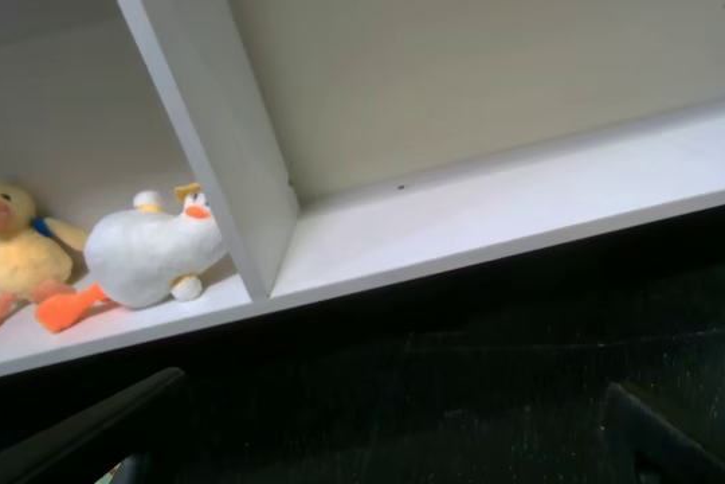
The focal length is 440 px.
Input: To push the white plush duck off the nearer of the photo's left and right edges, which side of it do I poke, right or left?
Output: right
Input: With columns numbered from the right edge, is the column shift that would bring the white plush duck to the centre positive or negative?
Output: negative
